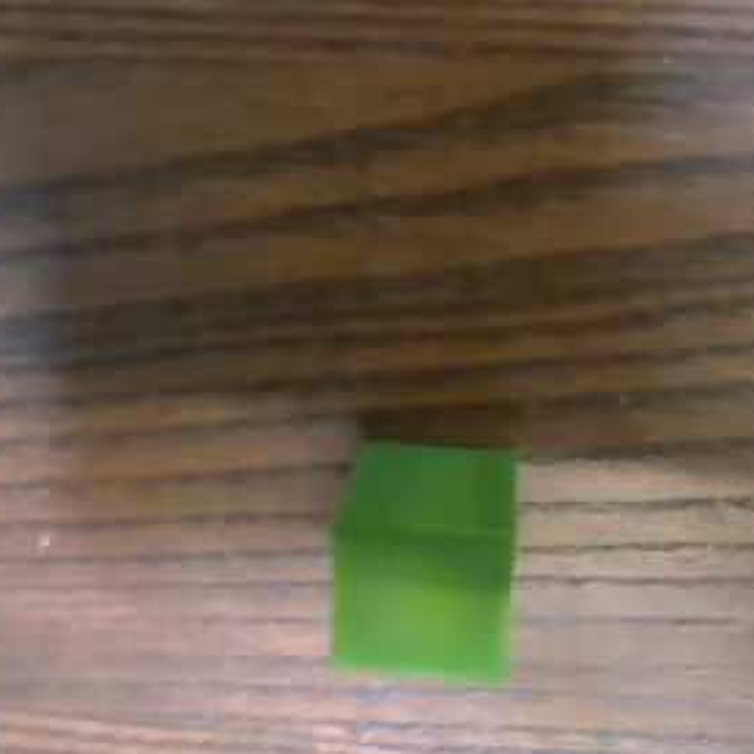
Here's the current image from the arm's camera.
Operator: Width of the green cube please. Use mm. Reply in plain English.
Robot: It measures about 25 millimetres.
